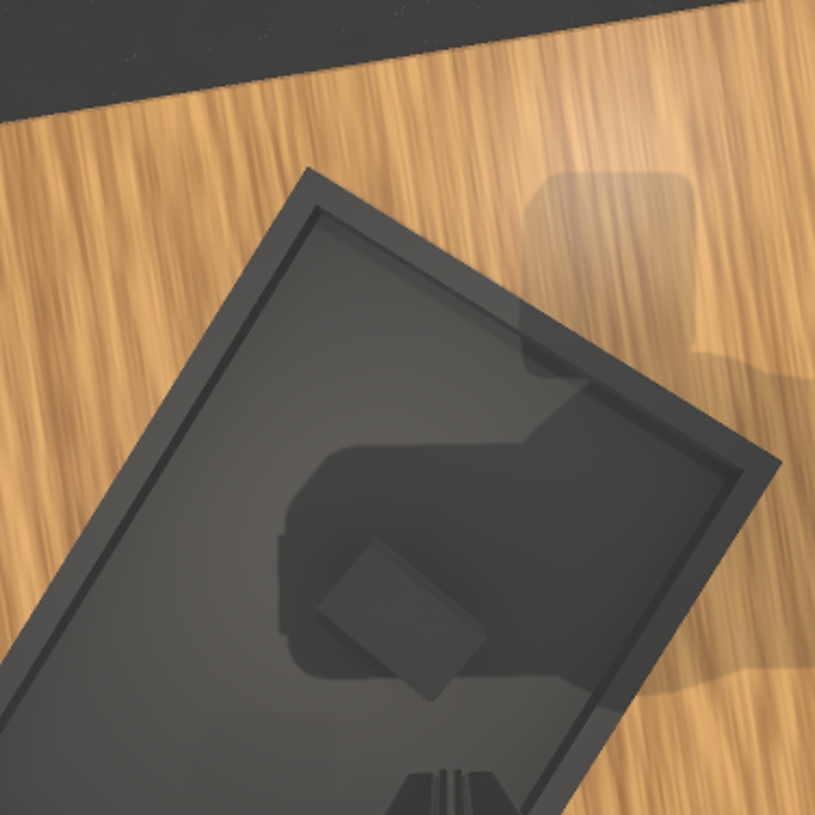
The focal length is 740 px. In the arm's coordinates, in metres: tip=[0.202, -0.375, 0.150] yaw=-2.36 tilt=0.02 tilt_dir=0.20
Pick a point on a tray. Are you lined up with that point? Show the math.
Tray: pixel (213, 553)
Spot straight below the gripper: (452, 676)
Offset right in the picture: about -0.064 m
Offset up in the picture: about 0.030 m
Picture right, in the arm's axes = (cos(yaw), sin(yaw)) = (cos(-2.36), sin(-2.36)) = (-0.710, -0.704)
Picture up, in the arm's axes = (-sin(yaw), cos(yaw)) = (0.704, -0.710)
Move = offset right * picture right + offset up * picture up = -0.064 * (-0.710, -0.704) + 0.030 * (0.704, -0.710) = (0.067, 0.024) m
New position = tip + move = (0.202, -0.375) + (0.067, 0.024) = (0.269, -0.351) m
Distance to move = sqrt(0.067^2 + 0.024^2) = 0.071 m
Lined up (within 0.02 m)? 0.071 >= 0.02, so no
